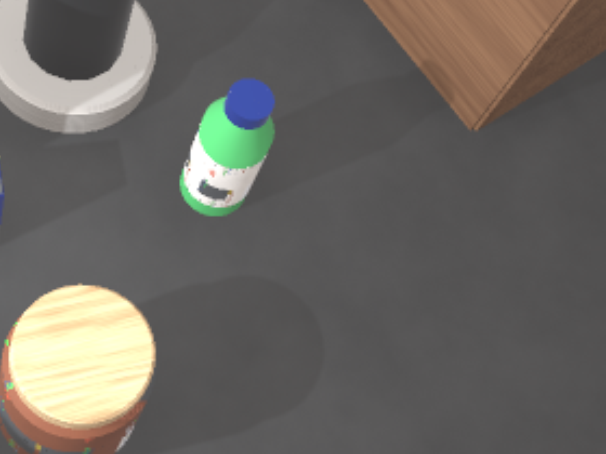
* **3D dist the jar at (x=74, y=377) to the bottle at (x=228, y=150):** 18 cm.
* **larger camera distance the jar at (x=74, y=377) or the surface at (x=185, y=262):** The surface at (x=185, y=262).
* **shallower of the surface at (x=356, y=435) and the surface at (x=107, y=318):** The surface at (x=107, y=318).
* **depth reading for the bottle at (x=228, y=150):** 84 cm.
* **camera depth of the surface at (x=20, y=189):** 89 cm.
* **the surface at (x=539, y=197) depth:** 99 cm.
